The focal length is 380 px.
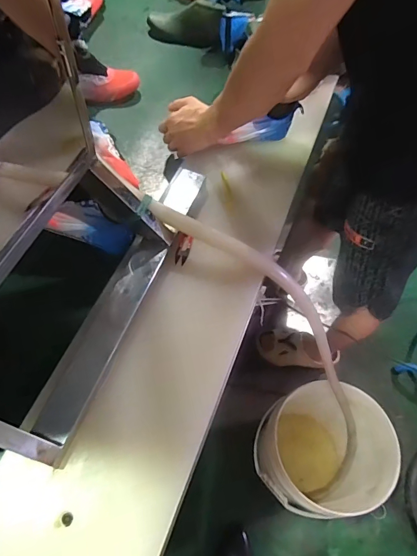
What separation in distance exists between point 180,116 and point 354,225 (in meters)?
0.413

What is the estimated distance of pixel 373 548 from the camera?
108.0 cm

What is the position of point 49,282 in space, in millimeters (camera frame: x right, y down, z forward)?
(-298, 9, 715)

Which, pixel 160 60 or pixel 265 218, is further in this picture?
pixel 160 60

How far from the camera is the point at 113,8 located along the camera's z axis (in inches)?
45.87

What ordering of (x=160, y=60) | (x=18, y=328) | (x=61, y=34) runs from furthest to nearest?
(x=160, y=60) → (x=18, y=328) → (x=61, y=34)

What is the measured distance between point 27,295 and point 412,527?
49.83 inches

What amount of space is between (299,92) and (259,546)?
1170 millimetres

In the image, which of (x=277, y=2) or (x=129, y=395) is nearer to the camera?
(x=277, y=2)

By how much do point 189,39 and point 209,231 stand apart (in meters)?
0.724

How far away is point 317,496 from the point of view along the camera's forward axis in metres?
1.147

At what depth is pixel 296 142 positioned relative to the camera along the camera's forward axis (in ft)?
2.732

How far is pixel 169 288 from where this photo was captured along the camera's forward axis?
2.111 ft

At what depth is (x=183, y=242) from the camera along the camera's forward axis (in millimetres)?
688

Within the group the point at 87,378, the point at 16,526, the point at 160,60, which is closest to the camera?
the point at 16,526

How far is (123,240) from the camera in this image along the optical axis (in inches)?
27.12

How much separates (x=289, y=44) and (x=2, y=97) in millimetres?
681

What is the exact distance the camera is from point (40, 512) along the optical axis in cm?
47.2

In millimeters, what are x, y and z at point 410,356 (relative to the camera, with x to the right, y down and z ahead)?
(741, 288, 1397)

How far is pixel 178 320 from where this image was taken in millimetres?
619

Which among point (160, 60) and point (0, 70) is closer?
point (0, 70)

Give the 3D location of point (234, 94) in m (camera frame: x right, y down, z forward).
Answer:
(0.041, -0.288, 0.608)

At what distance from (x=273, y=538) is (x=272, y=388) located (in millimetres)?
435
